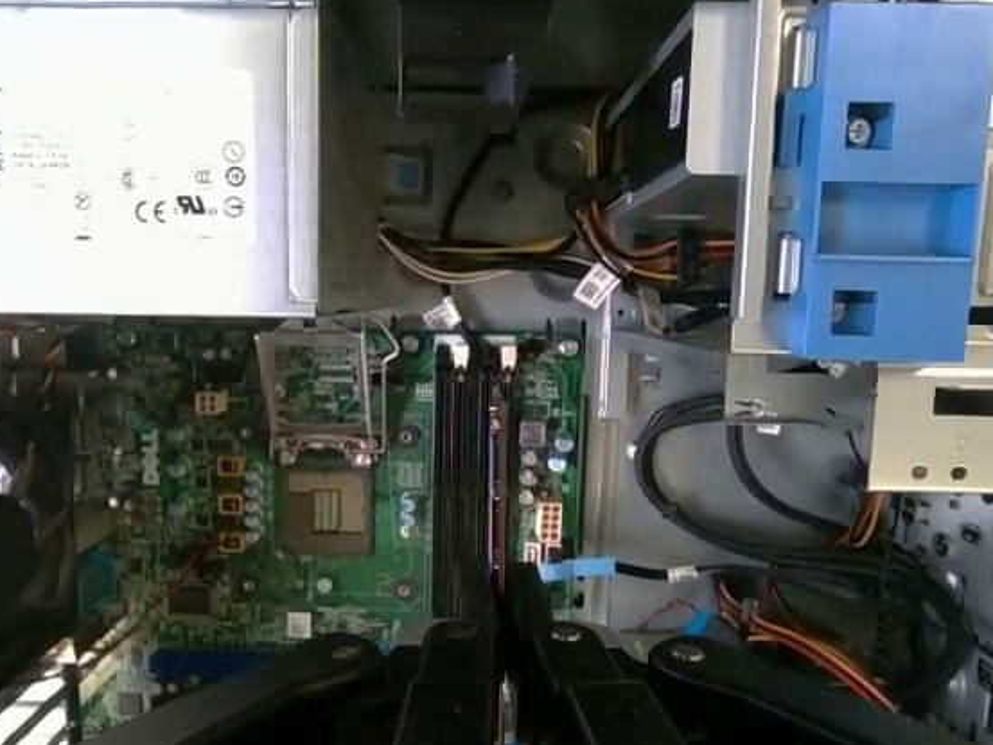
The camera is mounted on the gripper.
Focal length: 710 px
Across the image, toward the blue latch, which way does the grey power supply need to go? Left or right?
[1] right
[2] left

1

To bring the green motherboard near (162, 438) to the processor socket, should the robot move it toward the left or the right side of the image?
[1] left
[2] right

2

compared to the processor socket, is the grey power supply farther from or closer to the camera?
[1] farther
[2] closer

2

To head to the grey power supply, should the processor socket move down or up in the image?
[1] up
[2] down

1

